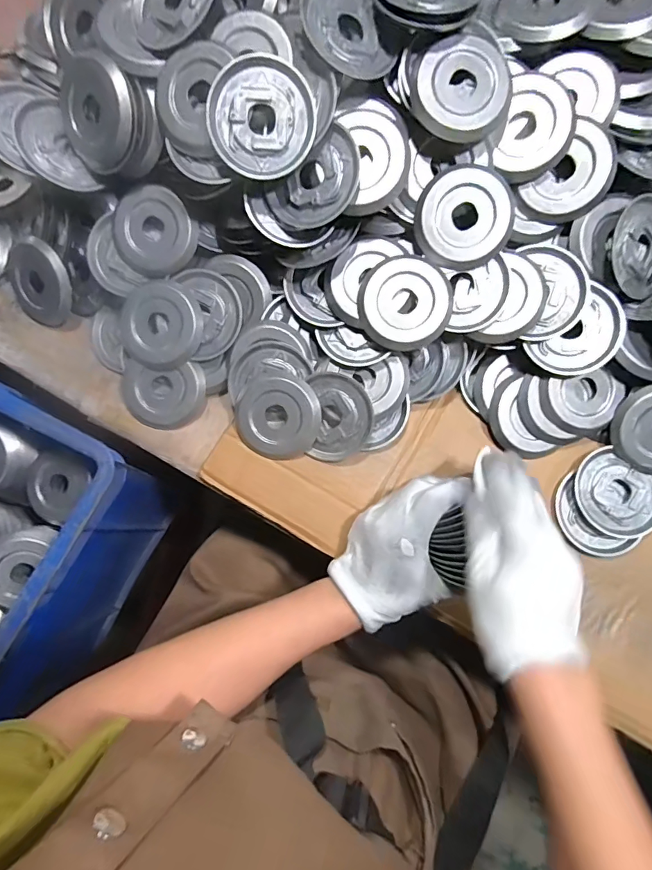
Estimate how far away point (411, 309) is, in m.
0.406
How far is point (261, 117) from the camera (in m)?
0.361
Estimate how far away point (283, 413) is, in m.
0.430
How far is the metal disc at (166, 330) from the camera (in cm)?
44.4
